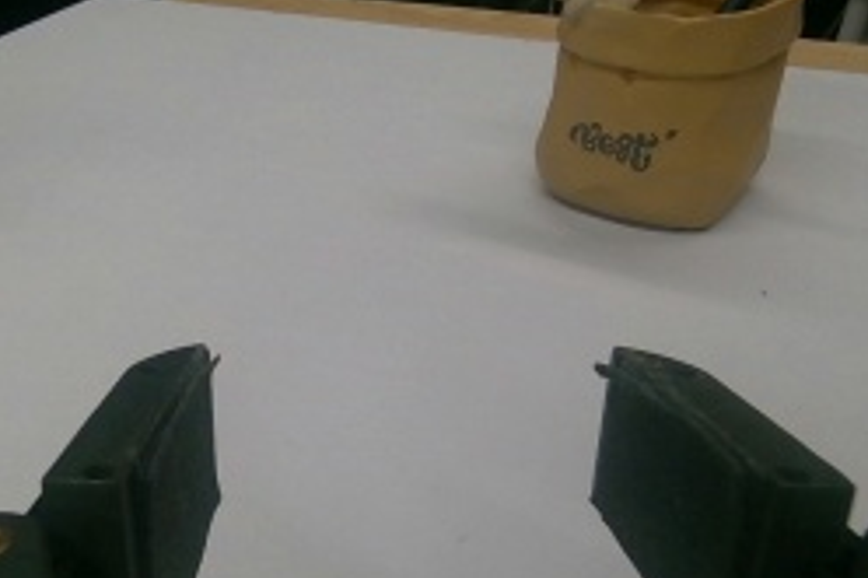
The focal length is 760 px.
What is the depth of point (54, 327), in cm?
29.3
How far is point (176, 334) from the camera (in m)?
0.279
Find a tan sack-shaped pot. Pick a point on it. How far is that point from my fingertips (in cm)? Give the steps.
Where the fingertips would meet: pixel (401, 418), depth ≈ 11.2 cm
Tan sack-shaped pot: pixel (656, 138), depth ≈ 25.9 cm
Ahead = object depth - fingertip depth = 25.9 - 11.2 = 14.7 cm
Right of the fingertips ≈ 9.9 cm
Down from the fingertips ≈ -8.7 cm
Straight-line distance = √(ahead² + right² + down²) = √(14.7² + 9.9² + (-8.7)²) = 19.7 cm
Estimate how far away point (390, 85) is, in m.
0.425
